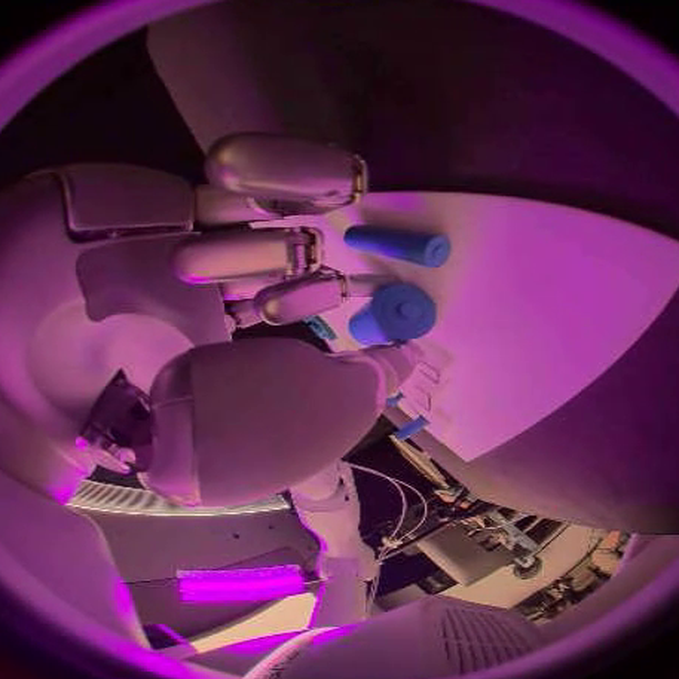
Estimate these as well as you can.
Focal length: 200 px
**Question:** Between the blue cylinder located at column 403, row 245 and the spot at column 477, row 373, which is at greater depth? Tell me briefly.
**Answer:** The spot at column 477, row 373 is more distant.

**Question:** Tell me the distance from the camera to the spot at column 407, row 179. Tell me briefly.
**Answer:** Its depth is about 0.069 meters.

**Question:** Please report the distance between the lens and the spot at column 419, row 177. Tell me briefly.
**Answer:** Around 0.065 meters.

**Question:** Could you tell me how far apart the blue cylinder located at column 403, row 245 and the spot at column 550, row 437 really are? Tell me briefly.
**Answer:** Just about 0.149 meters.

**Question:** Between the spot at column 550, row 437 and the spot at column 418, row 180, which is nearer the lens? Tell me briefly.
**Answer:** The spot at column 418, row 180, I think.

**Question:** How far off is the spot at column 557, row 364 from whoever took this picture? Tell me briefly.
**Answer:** Close to 0.072 meters.

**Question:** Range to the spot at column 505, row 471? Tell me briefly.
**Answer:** About 0.193 meters from the camera.

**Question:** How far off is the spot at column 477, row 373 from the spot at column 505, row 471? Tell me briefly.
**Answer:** Just about 0.192 meters.

